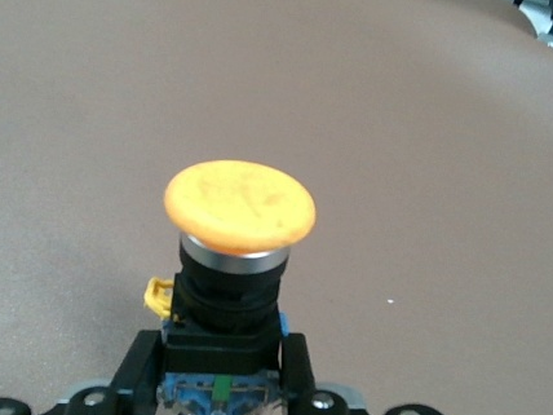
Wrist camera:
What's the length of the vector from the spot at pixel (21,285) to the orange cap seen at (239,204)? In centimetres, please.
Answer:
About 15.0 centimetres, straight-line.
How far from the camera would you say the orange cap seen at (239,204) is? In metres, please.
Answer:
Depth: 0.117 metres.
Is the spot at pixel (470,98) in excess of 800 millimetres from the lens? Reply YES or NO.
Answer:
NO
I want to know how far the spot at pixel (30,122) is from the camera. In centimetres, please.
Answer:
Maybe 28.1 centimetres.
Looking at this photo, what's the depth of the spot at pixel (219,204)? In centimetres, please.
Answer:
The camera is 11.6 centimetres from the spot at pixel (219,204).
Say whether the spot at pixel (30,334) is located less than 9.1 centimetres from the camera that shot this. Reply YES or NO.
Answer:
NO
